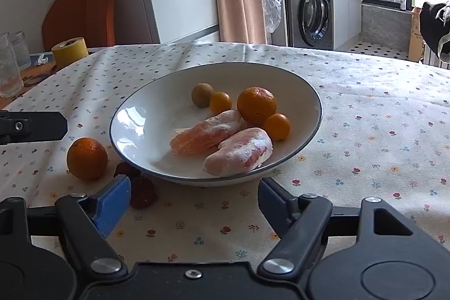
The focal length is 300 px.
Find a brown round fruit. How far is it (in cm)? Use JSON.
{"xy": [202, 94], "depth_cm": 34.4}
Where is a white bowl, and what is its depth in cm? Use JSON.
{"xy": [144, 122], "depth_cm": 32.1}
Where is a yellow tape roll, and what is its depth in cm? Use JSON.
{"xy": [70, 50], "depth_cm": 59.8}
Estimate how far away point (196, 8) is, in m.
1.191
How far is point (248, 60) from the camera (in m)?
0.472
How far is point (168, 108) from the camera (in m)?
0.347
